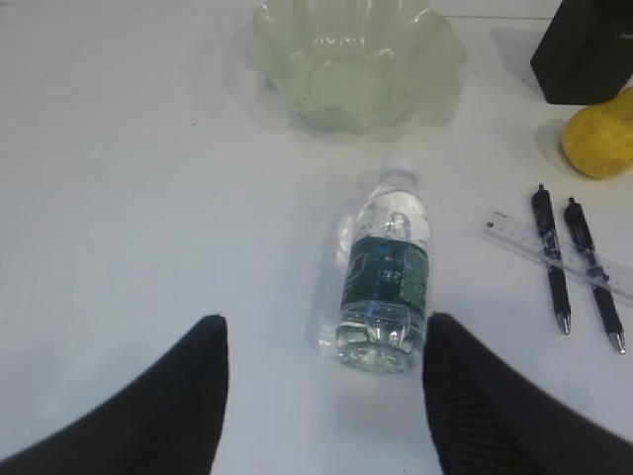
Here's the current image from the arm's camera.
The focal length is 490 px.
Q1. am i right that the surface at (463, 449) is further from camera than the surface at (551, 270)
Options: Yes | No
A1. No

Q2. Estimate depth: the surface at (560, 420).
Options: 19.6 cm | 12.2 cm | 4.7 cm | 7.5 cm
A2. 7.5 cm

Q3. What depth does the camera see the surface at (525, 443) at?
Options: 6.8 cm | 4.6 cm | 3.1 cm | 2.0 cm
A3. 6.8 cm

